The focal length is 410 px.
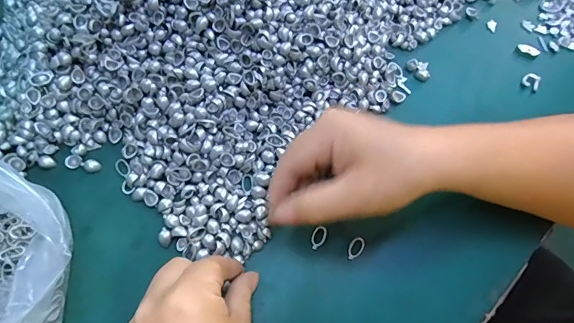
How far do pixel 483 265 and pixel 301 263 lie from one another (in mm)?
136

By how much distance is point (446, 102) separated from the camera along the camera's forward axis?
1.194ft

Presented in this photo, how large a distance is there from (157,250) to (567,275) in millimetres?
399

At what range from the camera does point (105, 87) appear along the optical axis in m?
0.322

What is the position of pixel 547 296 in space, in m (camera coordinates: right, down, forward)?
(0.250, 0.129, 0.391)

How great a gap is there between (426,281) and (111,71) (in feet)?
0.959

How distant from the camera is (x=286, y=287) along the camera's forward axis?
289 millimetres

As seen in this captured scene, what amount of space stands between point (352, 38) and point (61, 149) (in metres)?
0.257

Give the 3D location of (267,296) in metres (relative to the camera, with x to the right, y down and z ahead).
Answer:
(-0.014, 0.095, 0.286)

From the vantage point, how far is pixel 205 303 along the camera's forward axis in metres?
0.215

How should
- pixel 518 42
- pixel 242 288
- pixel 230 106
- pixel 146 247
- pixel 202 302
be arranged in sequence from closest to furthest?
pixel 202 302
pixel 242 288
pixel 146 247
pixel 230 106
pixel 518 42

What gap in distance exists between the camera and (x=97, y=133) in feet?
1.075

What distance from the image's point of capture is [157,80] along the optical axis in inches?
13.03

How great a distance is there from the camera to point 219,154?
318 mm

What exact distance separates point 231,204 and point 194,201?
0.096 ft

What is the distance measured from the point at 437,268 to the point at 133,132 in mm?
256

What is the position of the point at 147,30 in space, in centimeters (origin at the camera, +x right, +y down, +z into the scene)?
(-11.5, -10.8, 33.6)

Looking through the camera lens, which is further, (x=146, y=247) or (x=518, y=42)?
(x=518, y=42)

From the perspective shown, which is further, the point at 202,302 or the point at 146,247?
the point at 146,247

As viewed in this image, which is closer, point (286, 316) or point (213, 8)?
point (286, 316)

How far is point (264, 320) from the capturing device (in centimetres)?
27.9

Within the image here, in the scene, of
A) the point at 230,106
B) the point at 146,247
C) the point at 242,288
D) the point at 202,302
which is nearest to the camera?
the point at 202,302

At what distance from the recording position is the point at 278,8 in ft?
1.148
